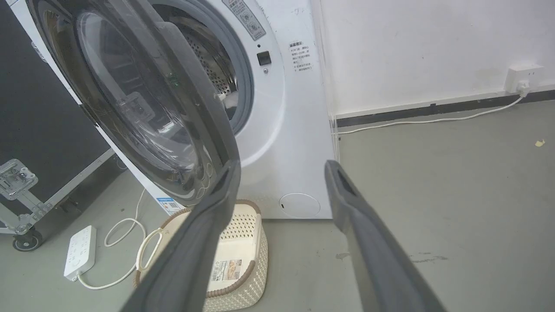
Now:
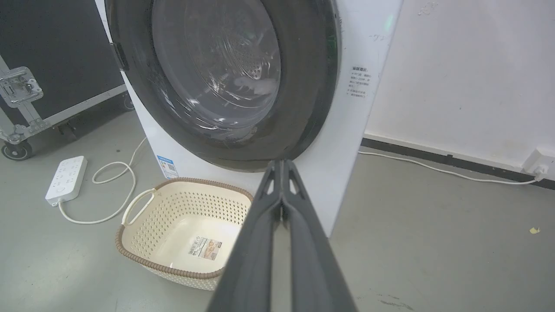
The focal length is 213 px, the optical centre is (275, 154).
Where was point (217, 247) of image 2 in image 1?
[238, 266]
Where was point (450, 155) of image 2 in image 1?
[433, 104]
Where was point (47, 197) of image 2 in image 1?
[66, 274]
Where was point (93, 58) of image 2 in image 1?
[76, 132]
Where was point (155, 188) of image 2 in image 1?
[161, 227]
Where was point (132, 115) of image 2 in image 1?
[127, 173]
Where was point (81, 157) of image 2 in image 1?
[89, 227]
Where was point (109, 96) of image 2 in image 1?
[101, 162]
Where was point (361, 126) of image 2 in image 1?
[320, 95]
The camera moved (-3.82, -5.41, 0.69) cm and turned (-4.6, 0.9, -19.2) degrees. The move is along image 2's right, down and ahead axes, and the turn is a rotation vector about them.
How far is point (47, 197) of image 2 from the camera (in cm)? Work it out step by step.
In image 1: (66, 274)
Lens distortion: too large to triangulate
Estimated depth ≈ 70.8 cm
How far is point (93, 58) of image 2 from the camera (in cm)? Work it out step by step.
In image 1: (76, 132)
Lens distortion: too large to triangulate
Estimated depth ≈ 97.0 cm
